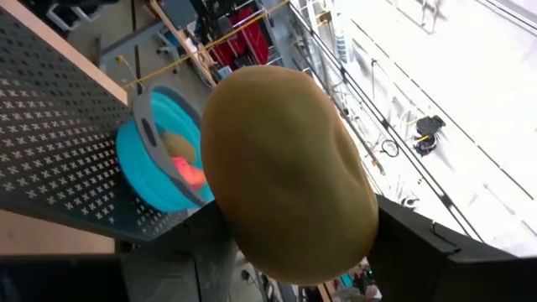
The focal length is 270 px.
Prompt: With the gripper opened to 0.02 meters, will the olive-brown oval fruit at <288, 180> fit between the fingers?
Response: No.

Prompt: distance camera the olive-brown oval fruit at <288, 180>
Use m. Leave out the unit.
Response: 0.074

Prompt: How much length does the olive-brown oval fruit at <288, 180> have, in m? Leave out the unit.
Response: 0.067

